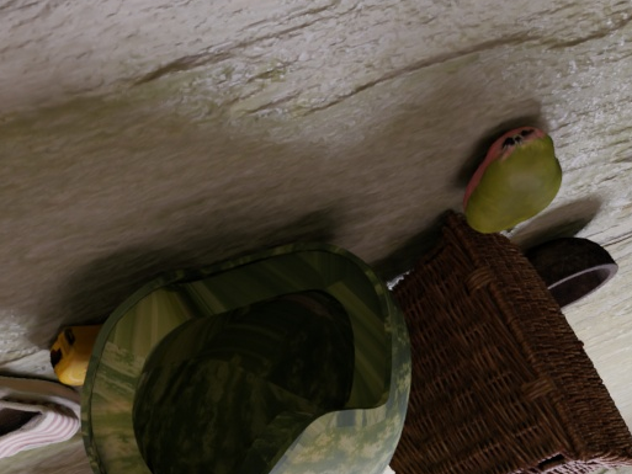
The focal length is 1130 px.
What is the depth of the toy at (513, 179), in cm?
89.4
